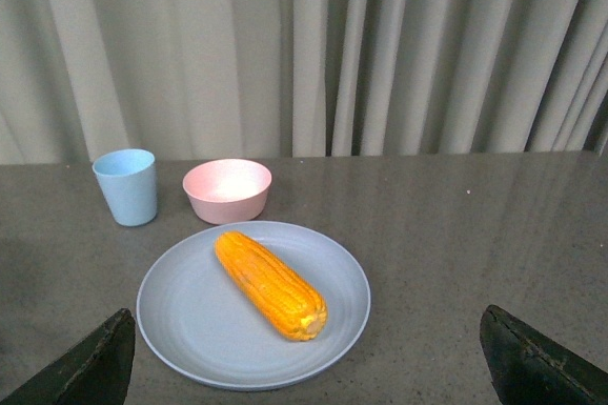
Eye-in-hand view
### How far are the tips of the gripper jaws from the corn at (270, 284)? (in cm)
Something like 28.9 cm.

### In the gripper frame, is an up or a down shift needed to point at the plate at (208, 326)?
Shift down.

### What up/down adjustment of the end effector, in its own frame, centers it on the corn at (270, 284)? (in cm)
Go 17.2 cm down.

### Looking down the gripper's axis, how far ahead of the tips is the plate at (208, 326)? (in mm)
It's 220 mm.

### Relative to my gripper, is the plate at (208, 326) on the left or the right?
Left for the plate at (208, 326).

